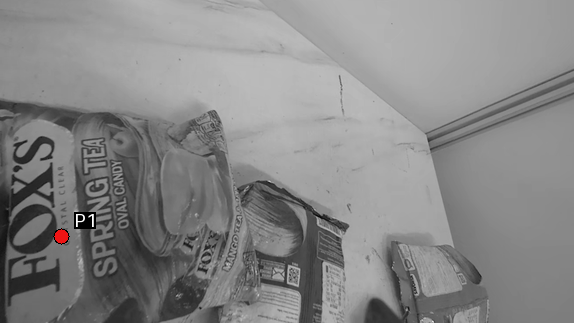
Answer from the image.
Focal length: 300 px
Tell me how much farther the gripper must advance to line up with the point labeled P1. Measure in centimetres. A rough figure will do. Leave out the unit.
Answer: 5
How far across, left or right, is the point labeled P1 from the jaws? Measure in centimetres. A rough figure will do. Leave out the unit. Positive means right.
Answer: -9
